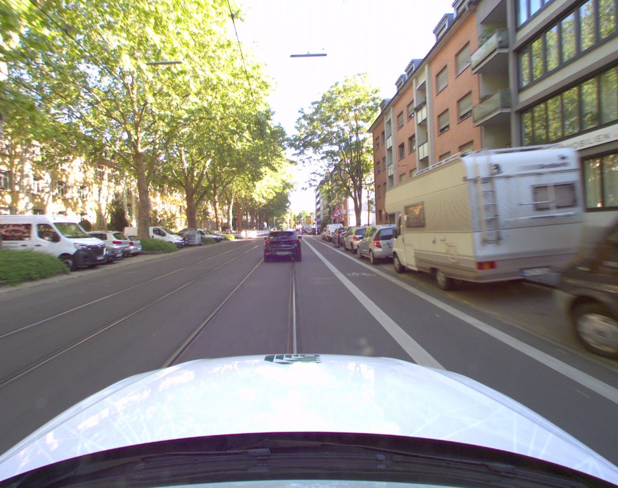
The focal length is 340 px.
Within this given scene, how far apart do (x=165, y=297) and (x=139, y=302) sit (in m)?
0.57

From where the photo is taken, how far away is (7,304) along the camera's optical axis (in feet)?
24.9

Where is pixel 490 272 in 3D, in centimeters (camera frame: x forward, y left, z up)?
(665, -338, -51)

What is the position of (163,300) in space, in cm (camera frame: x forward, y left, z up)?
(728, 318, -121)

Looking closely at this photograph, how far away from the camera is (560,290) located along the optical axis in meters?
4.83

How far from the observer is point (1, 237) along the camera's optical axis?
1121 cm

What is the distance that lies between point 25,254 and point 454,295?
13501mm

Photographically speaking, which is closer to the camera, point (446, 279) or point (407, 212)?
point (446, 279)

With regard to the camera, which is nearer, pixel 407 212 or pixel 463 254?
pixel 463 254

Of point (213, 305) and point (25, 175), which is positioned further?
point (25, 175)

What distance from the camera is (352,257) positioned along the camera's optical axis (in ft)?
56.2

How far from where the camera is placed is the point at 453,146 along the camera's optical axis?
22.4 m

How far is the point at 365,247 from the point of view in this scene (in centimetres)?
1554

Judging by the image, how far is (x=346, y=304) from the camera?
266 inches

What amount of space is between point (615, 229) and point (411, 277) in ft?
21.5

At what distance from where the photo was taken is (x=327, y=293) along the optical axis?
791 centimetres

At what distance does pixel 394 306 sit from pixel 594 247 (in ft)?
10.9

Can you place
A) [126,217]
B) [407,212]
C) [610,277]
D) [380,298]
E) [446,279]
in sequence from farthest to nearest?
[126,217] → [407,212] → [446,279] → [380,298] → [610,277]

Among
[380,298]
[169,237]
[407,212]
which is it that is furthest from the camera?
[169,237]

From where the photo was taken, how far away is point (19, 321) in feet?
19.3

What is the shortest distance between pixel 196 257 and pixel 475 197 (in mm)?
15842

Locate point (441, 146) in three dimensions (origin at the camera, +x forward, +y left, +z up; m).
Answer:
(24.08, -9.24, 6.77)

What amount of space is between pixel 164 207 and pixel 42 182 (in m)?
28.6
